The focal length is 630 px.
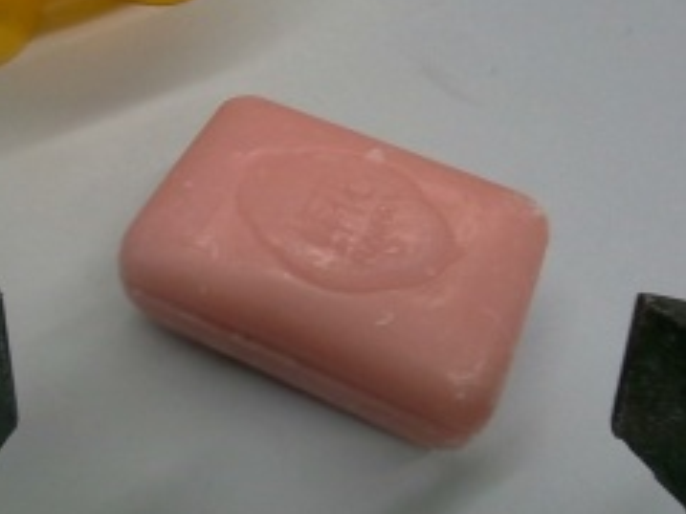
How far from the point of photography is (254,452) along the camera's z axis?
0.124 meters

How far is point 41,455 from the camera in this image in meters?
0.116

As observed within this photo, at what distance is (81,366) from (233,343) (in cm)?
3.6

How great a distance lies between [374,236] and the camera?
12.1 centimetres

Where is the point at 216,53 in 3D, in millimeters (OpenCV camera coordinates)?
(-38, -61, 185)

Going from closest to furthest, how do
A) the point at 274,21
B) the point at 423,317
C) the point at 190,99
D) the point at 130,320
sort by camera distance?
the point at 423,317, the point at 130,320, the point at 190,99, the point at 274,21

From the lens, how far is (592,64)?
20.3 centimetres

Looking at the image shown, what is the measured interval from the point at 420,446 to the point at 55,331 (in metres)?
0.082

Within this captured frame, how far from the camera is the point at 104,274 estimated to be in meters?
0.140

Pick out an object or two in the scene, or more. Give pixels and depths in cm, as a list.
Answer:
- pink soap bar [340, 262]: 11.7 cm

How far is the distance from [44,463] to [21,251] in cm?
5.2

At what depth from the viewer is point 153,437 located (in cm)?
12.2

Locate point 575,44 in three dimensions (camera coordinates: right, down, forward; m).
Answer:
(0.071, -0.066, 0.207)

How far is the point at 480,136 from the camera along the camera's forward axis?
0.180 metres

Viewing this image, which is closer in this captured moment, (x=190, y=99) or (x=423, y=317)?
(x=423, y=317)

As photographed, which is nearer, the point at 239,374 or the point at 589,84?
the point at 239,374

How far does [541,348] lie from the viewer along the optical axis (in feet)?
0.482

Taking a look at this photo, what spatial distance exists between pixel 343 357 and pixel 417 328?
14 millimetres
